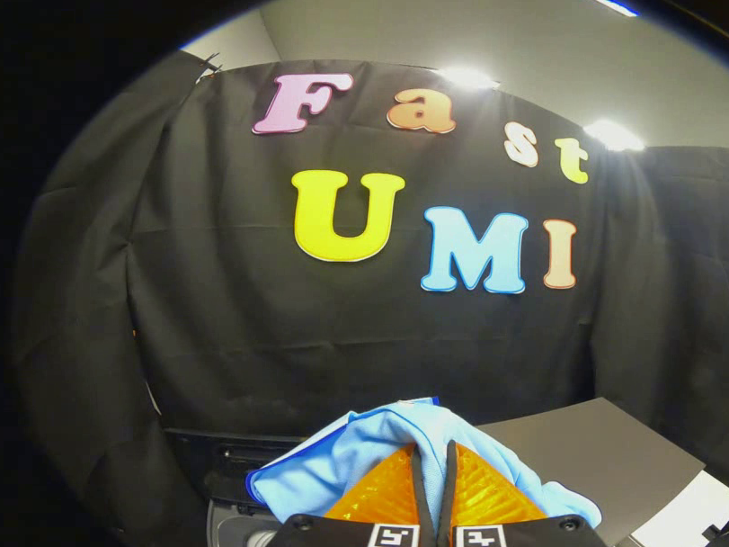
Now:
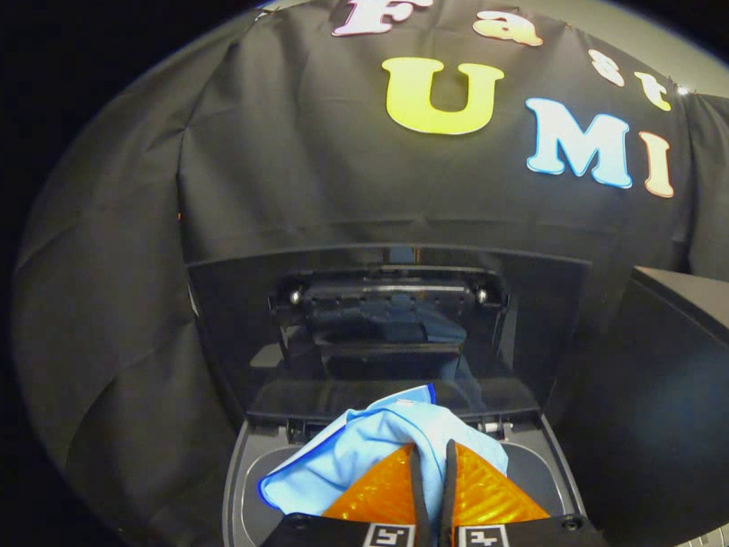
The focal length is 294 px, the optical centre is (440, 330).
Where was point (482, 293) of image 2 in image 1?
hidden
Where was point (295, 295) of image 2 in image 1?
[226, 453]
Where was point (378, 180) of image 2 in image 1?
[289, 311]
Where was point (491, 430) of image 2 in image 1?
hidden
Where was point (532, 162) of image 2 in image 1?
[426, 281]
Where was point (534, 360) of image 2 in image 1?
hidden
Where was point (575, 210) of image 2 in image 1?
[467, 322]
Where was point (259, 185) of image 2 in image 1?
[196, 313]
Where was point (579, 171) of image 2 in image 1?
[471, 284]
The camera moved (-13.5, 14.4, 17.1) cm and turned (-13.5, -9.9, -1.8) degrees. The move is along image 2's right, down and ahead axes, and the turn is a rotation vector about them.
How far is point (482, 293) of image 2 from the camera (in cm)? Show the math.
Same point in image 1: hidden, so can't triangulate
Estimated depth ≈ 24.1 cm
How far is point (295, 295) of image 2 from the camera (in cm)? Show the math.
Same point in image 1: (226, 453)
Lens distortion: too large to triangulate
Estimated depth ≈ 21.7 cm
